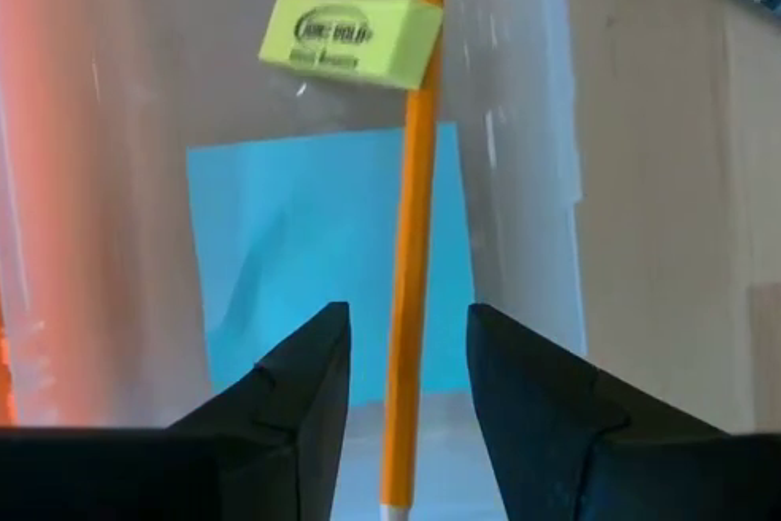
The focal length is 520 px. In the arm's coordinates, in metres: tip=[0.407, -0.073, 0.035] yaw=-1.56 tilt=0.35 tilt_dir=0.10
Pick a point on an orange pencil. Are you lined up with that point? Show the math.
Orange pencil: pixel (413, 251)
Spot straight below the gripper: (417, 329)
Gap right in the picture: about -0.001 m
Gap up in the picture: about 0.017 m
Picture right, in the arm's axes = (cos(yaw), sin(yaw)) = (cos(-1.56), sin(-1.56)) = (0.011, -1.000)
Picture up, in the arm's axes = (-sin(yaw), cos(yaw)) = (1.000, 0.011)
Move = gap right * picture right + gap up * picture up = -0.001 * (0.011, -1.000) + 0.017 * (1.000, 0.011) = (0.017, 0.001) m
Target = tip + move = (0.407, -0.073) + (0.017, 0.001) = (0.424, -0.072) m
Length of the move = sqrt(0.017^2 + 0.001^2) = 0.017 m
Lined up (within 0.02 m)? 0.017 < 0.02, so yes
